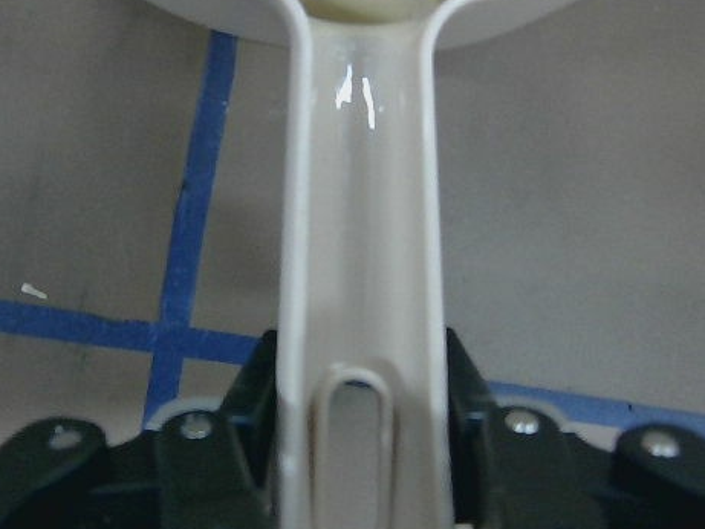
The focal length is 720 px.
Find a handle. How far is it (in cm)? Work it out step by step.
Pixel: (366, 508)
Opposite edges: (282, 306), (441, 300)
Apparent size = sqrt((441 - 282)^2 + (306 - 300)^2) = 159 px
Real size ≈ 3.0 cm
Distance = focal length * real size / apparent size = 720 * 3.0 / 159 = 13.6 cm
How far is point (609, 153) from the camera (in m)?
0.26
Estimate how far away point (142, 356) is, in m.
0.23
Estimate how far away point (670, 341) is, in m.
0.27
